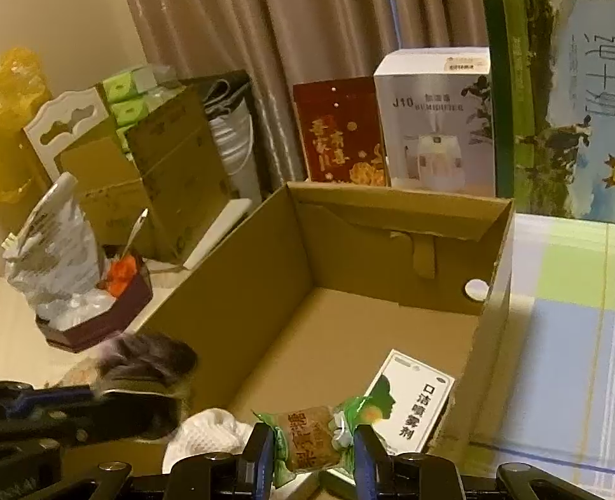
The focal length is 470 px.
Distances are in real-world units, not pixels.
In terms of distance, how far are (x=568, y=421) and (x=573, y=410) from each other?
0.012m

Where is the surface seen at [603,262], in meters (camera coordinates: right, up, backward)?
(0.326, -0.003, -0.454)

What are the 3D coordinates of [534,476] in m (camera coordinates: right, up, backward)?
(0.044, -0.042, -0.076)

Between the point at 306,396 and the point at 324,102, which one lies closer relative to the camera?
the point at 306,396

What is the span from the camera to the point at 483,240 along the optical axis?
0.377 metres

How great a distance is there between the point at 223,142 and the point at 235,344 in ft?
3.961

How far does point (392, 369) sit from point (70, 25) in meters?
1.862

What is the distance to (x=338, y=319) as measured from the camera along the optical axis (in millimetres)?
472

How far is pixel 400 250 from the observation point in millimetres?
429

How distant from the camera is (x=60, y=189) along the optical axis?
101.5 centimetres

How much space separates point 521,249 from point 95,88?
1.441 metres

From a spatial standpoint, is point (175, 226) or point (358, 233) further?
point (175, 226)

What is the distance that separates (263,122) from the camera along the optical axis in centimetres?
168.9

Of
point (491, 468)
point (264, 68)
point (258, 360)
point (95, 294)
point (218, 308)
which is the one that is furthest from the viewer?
point (264, 68)

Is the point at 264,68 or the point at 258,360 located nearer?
the point at 258,360

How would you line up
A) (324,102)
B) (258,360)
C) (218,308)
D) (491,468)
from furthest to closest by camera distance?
1. (324,102)
2. (258,360)
3. (218,308)
4. (491,468)

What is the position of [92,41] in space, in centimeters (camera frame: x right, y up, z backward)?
(-86.0, 87.7, -167.0)

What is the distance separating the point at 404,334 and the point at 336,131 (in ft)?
0.962

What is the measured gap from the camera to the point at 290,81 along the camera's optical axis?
1.603 metres

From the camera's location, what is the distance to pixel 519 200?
1.788ft

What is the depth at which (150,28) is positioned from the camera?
1711mm

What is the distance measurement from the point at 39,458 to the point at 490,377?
329 mm

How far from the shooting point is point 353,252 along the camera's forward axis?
46.1cm
